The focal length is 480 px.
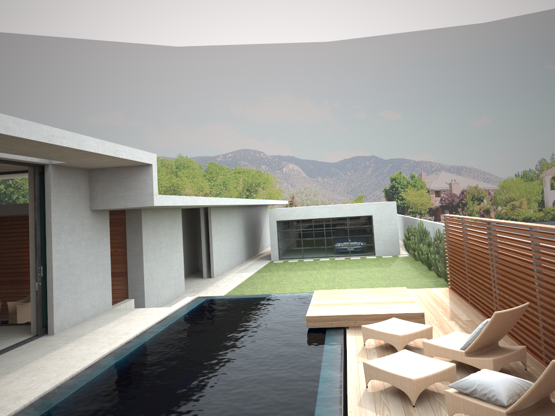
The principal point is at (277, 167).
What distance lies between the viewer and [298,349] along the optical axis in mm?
7282

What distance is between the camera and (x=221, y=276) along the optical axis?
2045cm

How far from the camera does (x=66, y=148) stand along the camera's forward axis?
7.43m

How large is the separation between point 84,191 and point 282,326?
5.25 metres

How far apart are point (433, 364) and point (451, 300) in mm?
4916

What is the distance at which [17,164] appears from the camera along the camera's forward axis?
883 cm

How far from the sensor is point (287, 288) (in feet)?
53.4

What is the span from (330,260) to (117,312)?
14.8m

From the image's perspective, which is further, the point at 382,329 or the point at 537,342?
the point at 382,329

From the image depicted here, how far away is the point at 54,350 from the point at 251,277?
12.2m

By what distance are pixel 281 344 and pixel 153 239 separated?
7.49 metres

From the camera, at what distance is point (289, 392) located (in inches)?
220

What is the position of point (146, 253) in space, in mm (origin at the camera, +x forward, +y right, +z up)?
(13476, -3698, -2404)

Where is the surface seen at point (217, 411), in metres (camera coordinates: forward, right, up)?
(5.17, -0.65, -2.64)

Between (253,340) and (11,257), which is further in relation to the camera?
(11,257)

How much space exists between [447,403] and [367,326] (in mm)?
2627

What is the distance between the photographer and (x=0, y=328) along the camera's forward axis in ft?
32.2

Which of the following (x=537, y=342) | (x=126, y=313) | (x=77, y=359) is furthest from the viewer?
(x=126, y=313)

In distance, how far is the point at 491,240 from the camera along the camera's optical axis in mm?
7880

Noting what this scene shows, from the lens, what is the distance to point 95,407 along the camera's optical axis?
217 inches

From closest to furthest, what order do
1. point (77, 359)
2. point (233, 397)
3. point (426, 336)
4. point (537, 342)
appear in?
point (233, 397) < point (537, 342) < point (426, 336) < point (77, 359)

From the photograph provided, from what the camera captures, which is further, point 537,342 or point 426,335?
point 426,335

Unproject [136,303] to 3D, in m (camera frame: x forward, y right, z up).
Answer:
(13.21, -3.90, -3.73)
